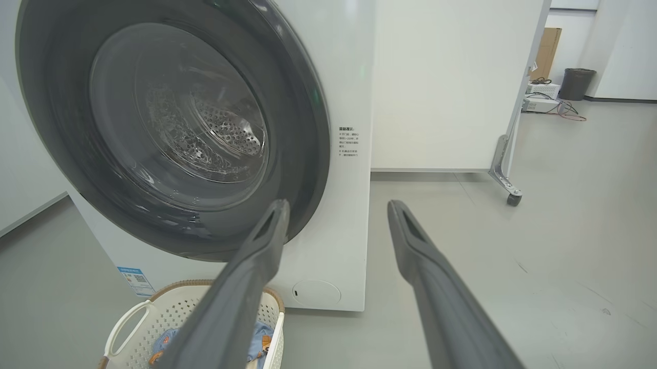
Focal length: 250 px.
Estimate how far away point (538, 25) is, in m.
0.776
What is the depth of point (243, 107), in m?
0.389
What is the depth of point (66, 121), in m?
0.381
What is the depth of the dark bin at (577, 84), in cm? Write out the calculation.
Real size: about 21.8 cm
Opposite edges: (563, 80), (587, 87)
Size in pixels = sqrt((587 - 563)^2 + (87 - 80)^2) = 25 px
Depth = focal length * real size / size in pixels = 250 * 21.8 / 25 = 218.0 cm
